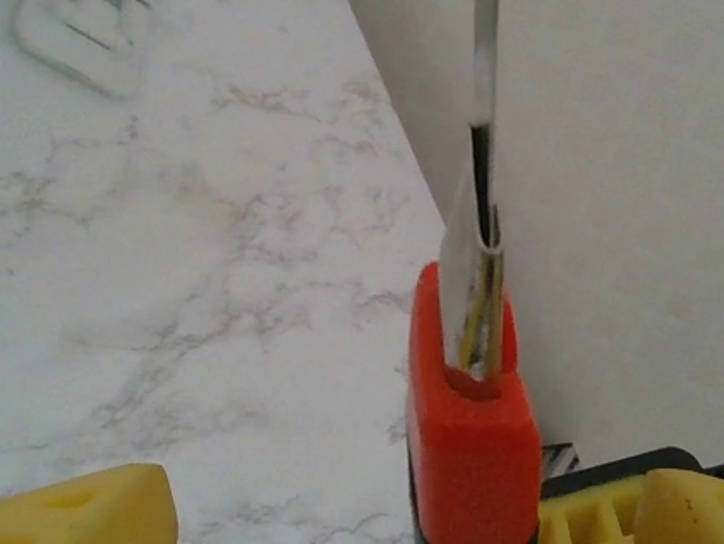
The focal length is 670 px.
please estimate depth for the knife @ 474,469
Use millimeters.
Answer:
About 67 mm
distance from the knife @ 474,469 to the spot at 218,467 in millimeters?
Answer:
About 332 mm
What's nearer the camera in this picture, the spot at 474,412 or the spot at 558,107?
Answer:
The spot at 474,412
What's the depth of the spot at 376,76 in this frame in millimeters?
Answer:
About 601 mm
How far is the spot at 237,277 from where the picture was taken in millimeters?
Answer:
About 422 mm
Give me the depth of the spot at 160,308. Use millimeters.
Answer:
About 376 mm
Need depth of the spot at 218,467 from the camera. Use millimeters.
Answer:
About 374 mm
